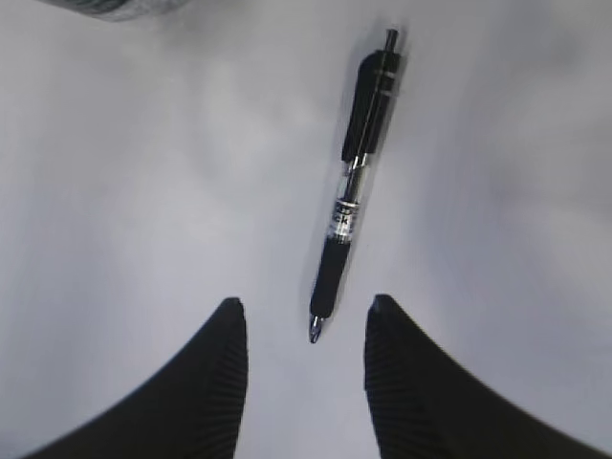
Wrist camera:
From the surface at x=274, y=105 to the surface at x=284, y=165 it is 2.8 cm.
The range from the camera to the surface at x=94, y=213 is 25.7 cm.
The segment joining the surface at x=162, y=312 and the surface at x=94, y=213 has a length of 6.5 cm.
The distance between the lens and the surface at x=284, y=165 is 22.3 cm.
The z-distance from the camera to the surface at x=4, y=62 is 25.4 cm.
